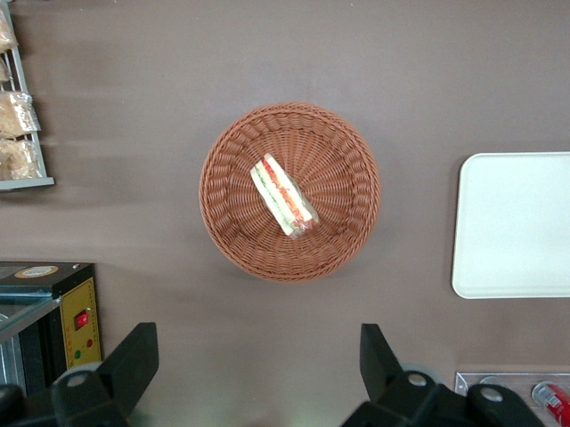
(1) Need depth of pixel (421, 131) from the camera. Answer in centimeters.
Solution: ~59 centimeters
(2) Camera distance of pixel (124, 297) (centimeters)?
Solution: ~65 centimeters
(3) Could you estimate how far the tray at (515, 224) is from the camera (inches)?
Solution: ~24 inches
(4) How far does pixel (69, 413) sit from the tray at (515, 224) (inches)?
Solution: ~28 inches
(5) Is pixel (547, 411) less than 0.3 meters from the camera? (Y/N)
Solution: N
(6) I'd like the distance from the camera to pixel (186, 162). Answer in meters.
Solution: ~0.60 meters
